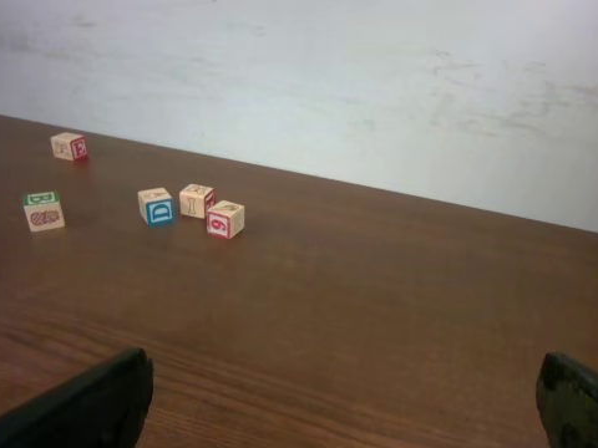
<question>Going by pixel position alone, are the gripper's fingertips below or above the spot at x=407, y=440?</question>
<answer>Above.</answer>
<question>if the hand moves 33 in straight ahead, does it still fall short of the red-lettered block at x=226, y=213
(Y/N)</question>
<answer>N.</answer>
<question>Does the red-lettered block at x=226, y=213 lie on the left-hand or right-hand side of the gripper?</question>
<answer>left</answer>
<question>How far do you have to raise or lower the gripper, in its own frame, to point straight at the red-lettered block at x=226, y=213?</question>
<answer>4.1 in down.</answer>
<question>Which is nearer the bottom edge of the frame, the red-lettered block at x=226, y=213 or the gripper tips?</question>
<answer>The gripper tips.</answer>
